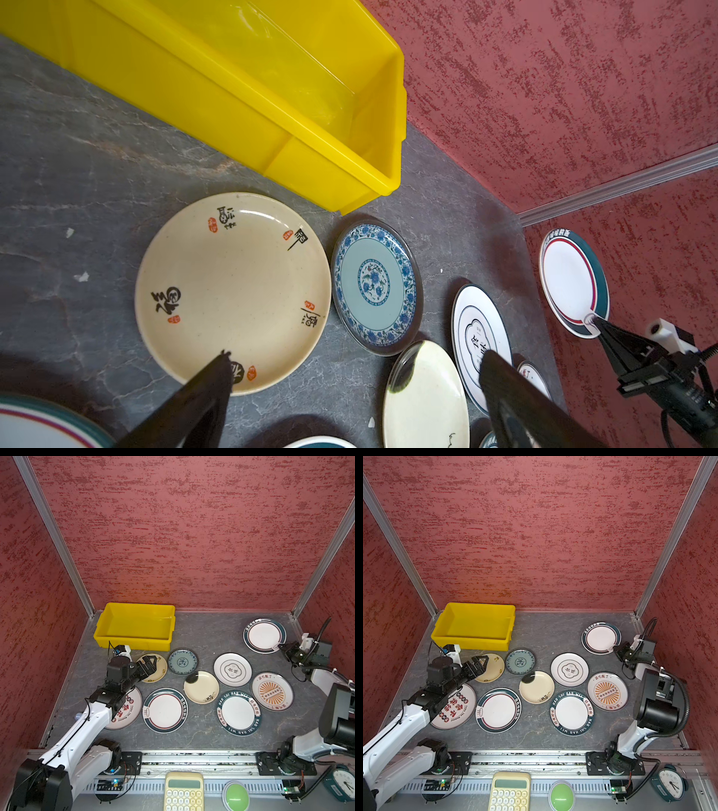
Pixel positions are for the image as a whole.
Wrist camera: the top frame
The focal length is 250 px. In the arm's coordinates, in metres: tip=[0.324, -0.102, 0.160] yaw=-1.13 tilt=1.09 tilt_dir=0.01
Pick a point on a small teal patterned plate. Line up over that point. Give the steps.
Small teal patterned plate: pixel (375, 282)
Where the gripper would land: (232, 365)
Error right in the image ~ 0.154 m
Error up in the image ~ 0.084 m
Image right, in the arm's axes = (cos(yaw), sin(yaw)) = (cos(-1.13), sin(-1.13)) = (0.427, -0.904)
Image up, in the arm's axes = (-sin(yaw), cos(yaw)) = (0.904, 0.427)
Move = error right * image right + error up * image up = 0.154 * (0.427, -0.904) + 0.084 * (0.904, 0.427) = (0.142, -0.103) m
Goal = tip + move = (0.324, -0.102) + (0.142, -0.103) = (0.466, -0.205) m
Length of the move = sqrt(0.142**2 + (-0.103)**2) = 0.175 m
Lined up before the move (within 0.02 m)? 0.175 >= 0.02, so no
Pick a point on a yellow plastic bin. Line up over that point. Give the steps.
Yellow plastic bin: pixel (272, 96)
Where the gripper would land: (232, 365)
Error right in the image ~ -0.036 m, after correcting for the viewing angle (in raw pixels, the point is right of the landing spot)
Error up in the image ~ 0.155 m
Image right, in the arm's axes = (cos(yaw), sin(yaw)) = (cos(-1.13), sin(-1.13)) = (0.427, -0.904)
Image up, in the arm's axes = (-sin(yaw), cos(yaw)) = (0.904, 0.427)
Move = error right * image right + error up * image up = -0.036 * (0.427, -0.904) + 0.155 * (0.904, 0.427) = (0.125, 0.099) m
Goal = tip + move = (0.324, -0.102) + (0.125, 0.099) = (0.449, -0.003) m
Length of the move = sqrt(0.125**2 + 0.099**2) = 0.159 m
Lined up before the move (within 0.02 m)? 0.159 >= 0.02, so no
